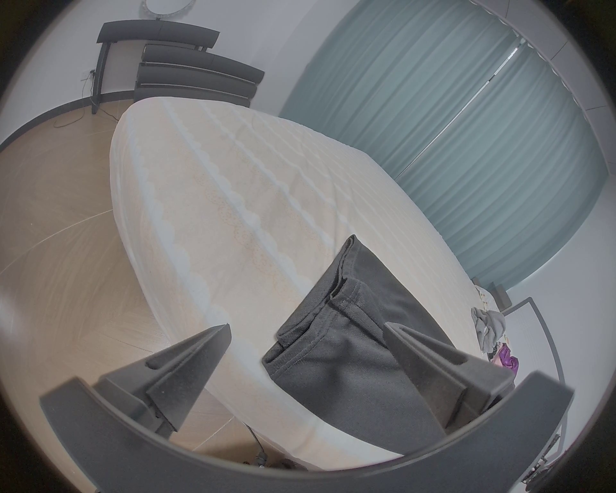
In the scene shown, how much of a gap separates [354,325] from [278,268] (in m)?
0.086

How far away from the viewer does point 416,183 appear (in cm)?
131.2

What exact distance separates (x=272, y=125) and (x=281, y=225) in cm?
36.5

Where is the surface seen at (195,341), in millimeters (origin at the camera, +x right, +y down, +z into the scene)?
(-54, 46, 64)

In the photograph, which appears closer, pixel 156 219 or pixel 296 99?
pixel 156 219

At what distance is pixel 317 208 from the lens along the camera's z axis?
241 mm

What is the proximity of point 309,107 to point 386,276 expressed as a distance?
2122 millimetres

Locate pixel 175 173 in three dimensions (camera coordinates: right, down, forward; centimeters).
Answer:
(-13.7, -7.6, 13.8)

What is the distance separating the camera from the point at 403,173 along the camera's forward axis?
134.5 cm

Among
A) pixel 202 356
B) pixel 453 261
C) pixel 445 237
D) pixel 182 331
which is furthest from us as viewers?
pixel 445 237

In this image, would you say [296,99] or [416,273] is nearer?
[416,273]

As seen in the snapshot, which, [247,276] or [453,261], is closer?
[247,276]

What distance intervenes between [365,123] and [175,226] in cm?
183.9

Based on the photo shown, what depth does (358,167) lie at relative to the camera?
2.004ft

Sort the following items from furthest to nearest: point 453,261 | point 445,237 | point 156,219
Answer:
1. point 445,237
2. point 453,261
3. point 156,219

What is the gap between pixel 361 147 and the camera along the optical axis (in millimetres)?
1462

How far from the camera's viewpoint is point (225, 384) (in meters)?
0.082

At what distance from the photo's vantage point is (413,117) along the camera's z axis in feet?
3.573

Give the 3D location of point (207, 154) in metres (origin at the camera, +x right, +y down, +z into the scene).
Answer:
(-0.128, -0.118, 0.178)

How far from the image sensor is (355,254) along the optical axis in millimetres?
200

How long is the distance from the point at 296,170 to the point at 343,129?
5.479ft

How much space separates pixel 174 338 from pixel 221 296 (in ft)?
0.151

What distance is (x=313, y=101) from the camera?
150.9 centimetres
